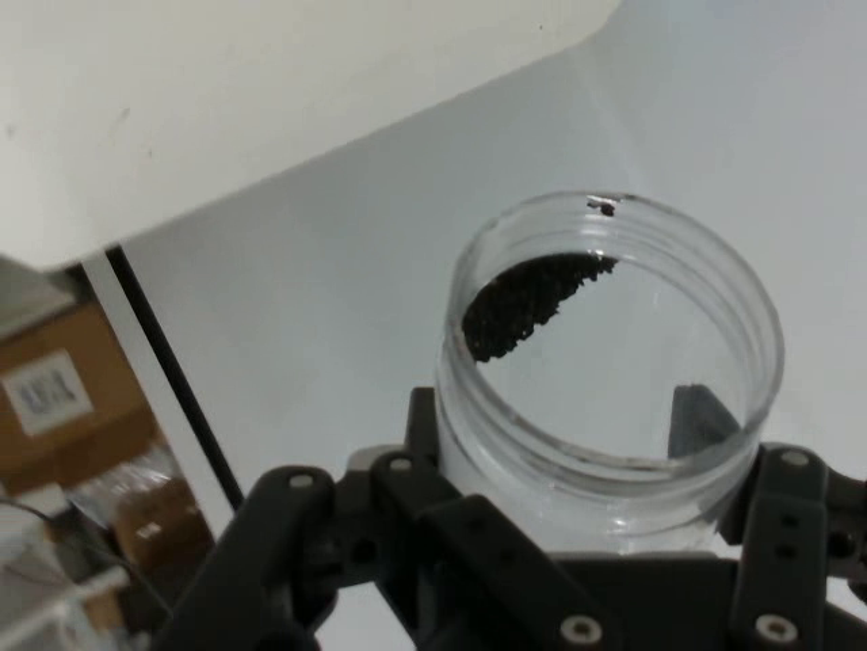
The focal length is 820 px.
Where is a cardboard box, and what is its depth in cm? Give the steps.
Position in the image: (76, 417)
Edges: (22, 335), (90, 476)
Size in the image = √((90 - 22)² + (476 - 335)²) = 157 px
Physical size ≈ 23.1 cm
Depth = focal length · physical size / size in the image = 820 · 23.1 / 157 = 120.6 cm
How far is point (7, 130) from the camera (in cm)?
47.3
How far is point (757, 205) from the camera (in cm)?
104.4
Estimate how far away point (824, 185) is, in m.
0.994
